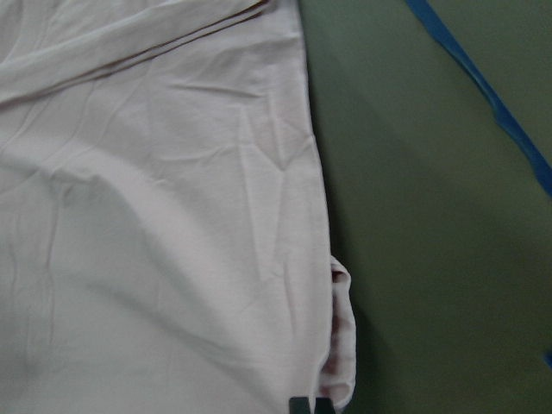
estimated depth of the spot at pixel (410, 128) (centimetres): 24.3
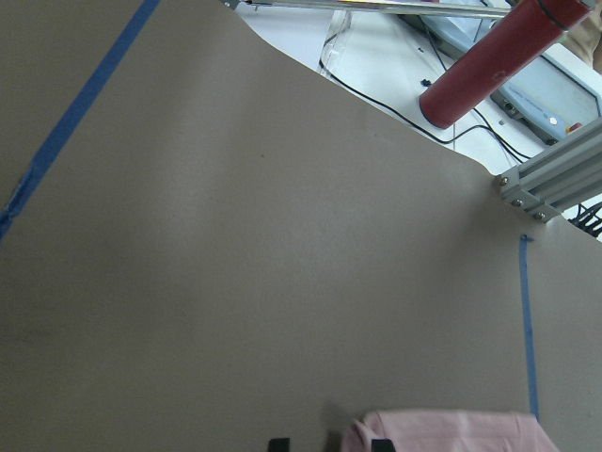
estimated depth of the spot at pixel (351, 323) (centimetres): 30.5
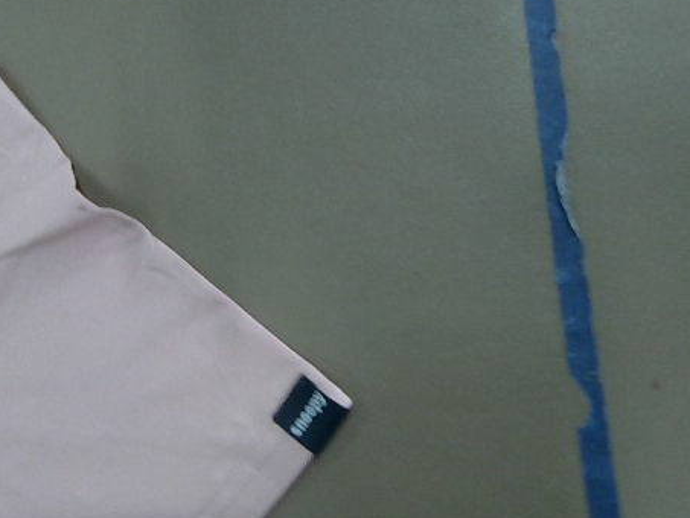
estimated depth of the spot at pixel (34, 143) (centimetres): 27.5
